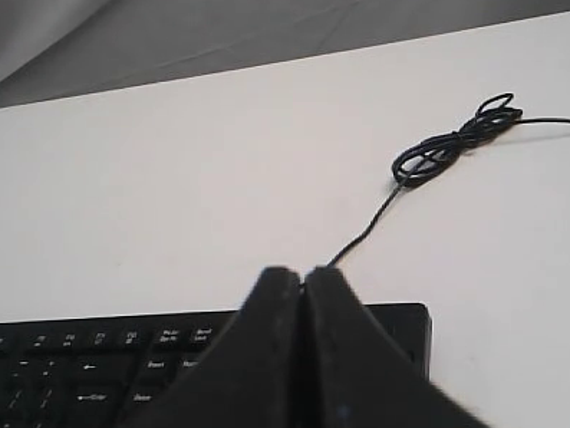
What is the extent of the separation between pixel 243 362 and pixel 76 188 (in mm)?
553

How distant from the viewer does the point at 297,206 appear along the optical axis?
501mm

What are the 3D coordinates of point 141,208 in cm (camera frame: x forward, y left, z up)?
(55.4, 11.2, 0.4)

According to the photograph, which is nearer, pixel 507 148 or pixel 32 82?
pixel 507 148

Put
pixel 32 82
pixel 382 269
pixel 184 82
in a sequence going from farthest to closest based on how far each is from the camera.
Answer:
pixel 32 82 → pixel 184 82 → pixel 382 269

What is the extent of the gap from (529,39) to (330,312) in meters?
0.579

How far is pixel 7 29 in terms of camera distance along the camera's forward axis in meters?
1.214

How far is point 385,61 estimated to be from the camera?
0.657 m

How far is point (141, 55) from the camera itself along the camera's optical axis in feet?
4.080

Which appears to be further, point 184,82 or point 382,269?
point 184,82

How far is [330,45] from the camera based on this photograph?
1198 mm

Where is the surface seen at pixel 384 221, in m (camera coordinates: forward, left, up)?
(0.459, -0.064, -0.005)

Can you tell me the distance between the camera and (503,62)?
59.2 centimetres

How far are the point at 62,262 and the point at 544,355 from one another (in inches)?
13.29

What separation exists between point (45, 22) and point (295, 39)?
0.431 metres

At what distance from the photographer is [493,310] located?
37.4 cm

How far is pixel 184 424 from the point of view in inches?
2.76
